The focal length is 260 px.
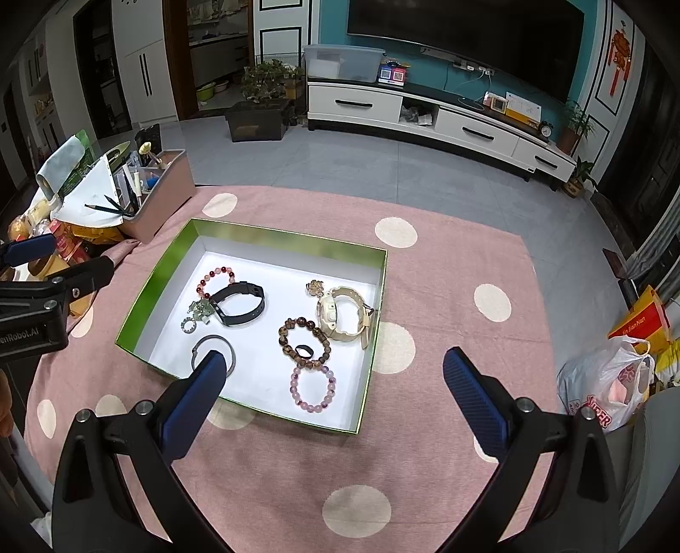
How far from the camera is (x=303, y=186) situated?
4.010ft

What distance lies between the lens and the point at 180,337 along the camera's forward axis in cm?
29.4

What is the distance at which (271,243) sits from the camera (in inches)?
13.07

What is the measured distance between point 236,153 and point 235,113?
0.952 feet

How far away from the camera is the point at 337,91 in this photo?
1338 mm

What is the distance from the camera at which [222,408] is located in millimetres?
251

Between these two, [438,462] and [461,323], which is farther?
[461,323]

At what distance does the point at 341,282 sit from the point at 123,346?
0.30 m

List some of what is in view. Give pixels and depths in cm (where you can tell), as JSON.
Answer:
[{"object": "cloth", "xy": [446, 272], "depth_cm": 38.0}, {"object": "purple bead bracelet", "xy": [313, 389]}, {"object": "cream watch", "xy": [342, 316], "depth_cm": 32.9}, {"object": "brown bead bracelet", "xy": [304, 343]}, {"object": "red bead bracelet", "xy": [216, 280]}, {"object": "black watch", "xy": [239, 303], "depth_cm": 33.1}]

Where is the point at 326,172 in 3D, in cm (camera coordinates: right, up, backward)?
(-5.2, 54.8, -130.9)

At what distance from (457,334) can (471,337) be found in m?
0.02

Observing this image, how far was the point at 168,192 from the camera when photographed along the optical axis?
1.312ft

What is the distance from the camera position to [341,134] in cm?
159.6

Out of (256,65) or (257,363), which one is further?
(256,65)

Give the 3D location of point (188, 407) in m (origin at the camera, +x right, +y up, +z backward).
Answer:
(-0.050, -0.045, -0.070)

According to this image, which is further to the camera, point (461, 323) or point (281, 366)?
point (461, 323)

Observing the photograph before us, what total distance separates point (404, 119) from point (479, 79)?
69.7 centimetres

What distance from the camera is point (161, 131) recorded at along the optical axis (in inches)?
71.46
